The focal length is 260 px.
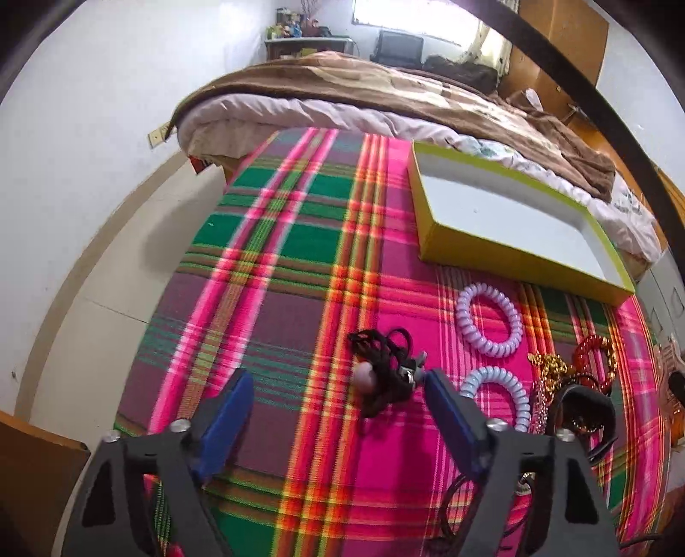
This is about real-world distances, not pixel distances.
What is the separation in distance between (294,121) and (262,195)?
44.2cm

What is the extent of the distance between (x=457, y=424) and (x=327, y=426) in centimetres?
6.3

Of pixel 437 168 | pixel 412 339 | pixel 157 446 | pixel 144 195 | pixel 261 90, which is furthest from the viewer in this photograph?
pixel 144 195

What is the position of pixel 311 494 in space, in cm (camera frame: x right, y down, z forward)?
(-1.3, 8.8, 9.6)

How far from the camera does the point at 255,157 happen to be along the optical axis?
24.9cm

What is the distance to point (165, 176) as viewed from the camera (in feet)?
3.582

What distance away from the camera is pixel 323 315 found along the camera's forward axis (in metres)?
0.149

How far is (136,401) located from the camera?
107mm

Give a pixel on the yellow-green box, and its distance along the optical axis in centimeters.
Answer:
(513, 252), 15.2 centimeters

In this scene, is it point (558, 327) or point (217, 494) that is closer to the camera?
point (217, 494)

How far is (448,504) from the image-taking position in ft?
0.306

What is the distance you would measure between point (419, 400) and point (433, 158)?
0.247 metres

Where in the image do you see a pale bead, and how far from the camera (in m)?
[365, 378], 0.116 m

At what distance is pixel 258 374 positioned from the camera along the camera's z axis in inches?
4.96

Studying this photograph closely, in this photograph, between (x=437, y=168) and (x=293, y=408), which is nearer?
(x=293, y=408)

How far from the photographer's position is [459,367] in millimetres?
137

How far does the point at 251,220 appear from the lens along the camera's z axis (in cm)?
18.9

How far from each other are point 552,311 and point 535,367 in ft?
0.210

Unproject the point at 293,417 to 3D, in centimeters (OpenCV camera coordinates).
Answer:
(-2.2, 5.6, 11.6)
